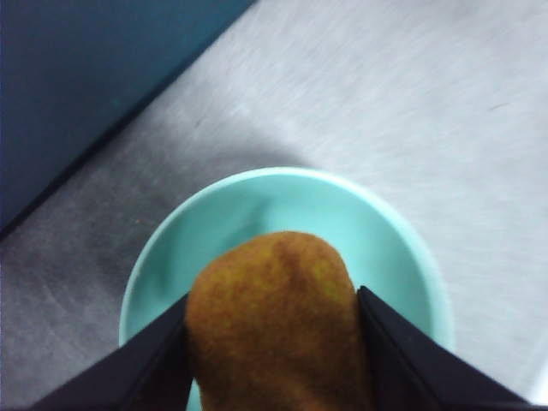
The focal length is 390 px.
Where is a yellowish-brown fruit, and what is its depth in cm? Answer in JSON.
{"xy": [272, 317], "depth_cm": 9.3}
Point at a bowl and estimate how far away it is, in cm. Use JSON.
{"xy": [248, 205], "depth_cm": 17.4}
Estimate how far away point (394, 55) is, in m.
0.235
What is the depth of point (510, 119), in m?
0.239
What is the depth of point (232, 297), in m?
0.096
